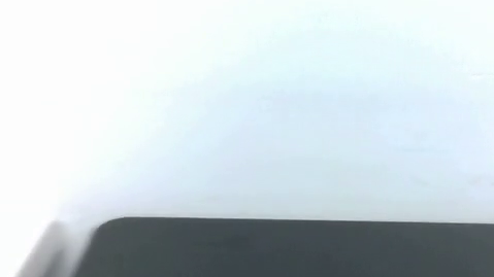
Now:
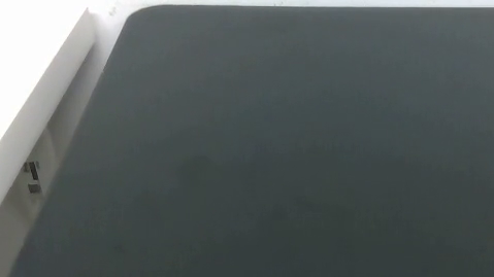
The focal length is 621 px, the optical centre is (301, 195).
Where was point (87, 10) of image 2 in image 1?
[54, 221]
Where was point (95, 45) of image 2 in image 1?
[63, 250]
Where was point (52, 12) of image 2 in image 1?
[22, 223]
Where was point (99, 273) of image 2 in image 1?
out of view
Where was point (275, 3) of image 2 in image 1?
[235, 215]
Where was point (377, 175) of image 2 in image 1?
out of view
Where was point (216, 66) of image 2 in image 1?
out of view
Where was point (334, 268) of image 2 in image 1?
out of view
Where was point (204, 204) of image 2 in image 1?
out of view
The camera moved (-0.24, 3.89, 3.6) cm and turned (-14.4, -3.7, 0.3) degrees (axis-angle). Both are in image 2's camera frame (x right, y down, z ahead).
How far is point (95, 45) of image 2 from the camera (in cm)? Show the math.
Match in image 1: (63, 250)
Lens distortion: small
Corrected for the turn = (63, 250) rotated by (14.4, 3.7, -0.3) degrees = (106, 94)
Parallax in y = 94 - 45 = 49 px
Pixels from centre = 94 - 195 = -101 px
Depth = (focal length · move down - pixels from centre · move ahead) / parallax = (621 · 3.89 - (-101) · 3.6) / 49 = (2415.69 - (-363.6)) / 49 = 2779.29 / 49 = 56.7 cm
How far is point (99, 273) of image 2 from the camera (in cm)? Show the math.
Match in image 1: out of view, so can't triangulate
Depth ≈ 31.8 cm
